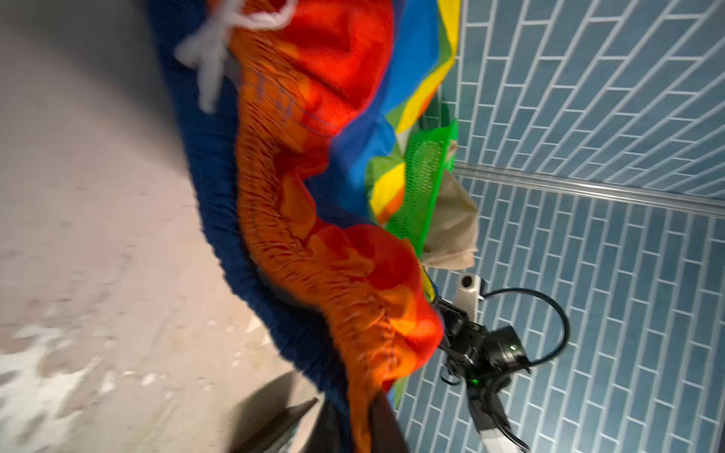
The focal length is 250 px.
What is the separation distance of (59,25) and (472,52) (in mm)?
584

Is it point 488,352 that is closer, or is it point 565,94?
point 488,352

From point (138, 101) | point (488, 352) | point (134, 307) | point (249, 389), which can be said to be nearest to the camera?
point (138, 101)

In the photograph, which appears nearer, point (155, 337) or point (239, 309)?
point (155, 337)

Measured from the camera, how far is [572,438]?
0.74 metres

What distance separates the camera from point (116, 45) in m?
0.12

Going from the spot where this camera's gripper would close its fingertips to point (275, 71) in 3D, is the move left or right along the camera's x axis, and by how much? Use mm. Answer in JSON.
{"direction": "left", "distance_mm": 40}

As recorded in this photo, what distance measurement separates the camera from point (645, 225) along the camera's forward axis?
74.4cm

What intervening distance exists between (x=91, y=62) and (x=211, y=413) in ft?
0.86

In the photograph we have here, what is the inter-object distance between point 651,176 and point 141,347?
1.10 metres

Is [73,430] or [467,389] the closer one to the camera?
[73,430]

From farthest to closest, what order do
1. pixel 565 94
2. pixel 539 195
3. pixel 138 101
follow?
pixel 539 195
pixel 565 94
pixel 138 101

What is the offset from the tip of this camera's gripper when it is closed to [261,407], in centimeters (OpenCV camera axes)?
(-11.6, 14.2, 22.7)

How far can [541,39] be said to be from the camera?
0.43 m

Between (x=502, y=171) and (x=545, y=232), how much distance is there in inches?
9.26

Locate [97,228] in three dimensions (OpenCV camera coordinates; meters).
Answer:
(-0.136, -0.008, 0.134)

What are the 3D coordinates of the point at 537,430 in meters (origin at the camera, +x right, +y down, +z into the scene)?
(0.562, 0.530, 0.770)

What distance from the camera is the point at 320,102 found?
0.16m

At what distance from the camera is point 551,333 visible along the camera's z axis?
0.80 metres

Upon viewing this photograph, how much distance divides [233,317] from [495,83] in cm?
64.6

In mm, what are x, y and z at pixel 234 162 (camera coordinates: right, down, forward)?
(-54, -34, 115)

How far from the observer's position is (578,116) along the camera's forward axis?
0.56 metres

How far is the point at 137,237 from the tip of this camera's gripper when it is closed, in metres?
0.15

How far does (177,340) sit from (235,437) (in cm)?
16.3

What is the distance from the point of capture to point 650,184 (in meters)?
0.71

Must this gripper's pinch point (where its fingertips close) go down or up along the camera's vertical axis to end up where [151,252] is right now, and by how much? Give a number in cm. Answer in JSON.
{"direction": "up", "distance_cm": 4.6}

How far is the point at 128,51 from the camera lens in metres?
0.13
